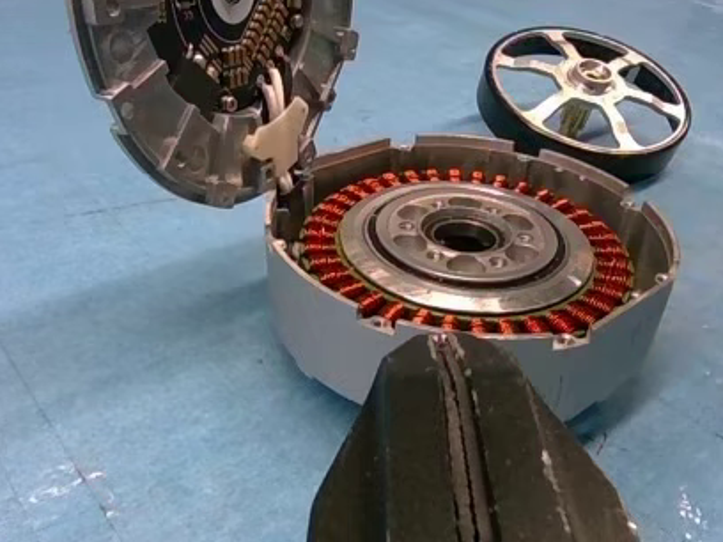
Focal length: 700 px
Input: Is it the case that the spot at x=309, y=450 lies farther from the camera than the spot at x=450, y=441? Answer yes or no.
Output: Yes.
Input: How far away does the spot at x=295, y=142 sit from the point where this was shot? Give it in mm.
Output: 168
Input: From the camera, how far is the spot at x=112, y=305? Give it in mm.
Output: 176
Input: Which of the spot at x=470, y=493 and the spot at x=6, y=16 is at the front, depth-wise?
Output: spot at x=470, y=493
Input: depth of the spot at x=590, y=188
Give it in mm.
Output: 183
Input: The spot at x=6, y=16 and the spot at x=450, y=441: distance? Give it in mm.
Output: 367
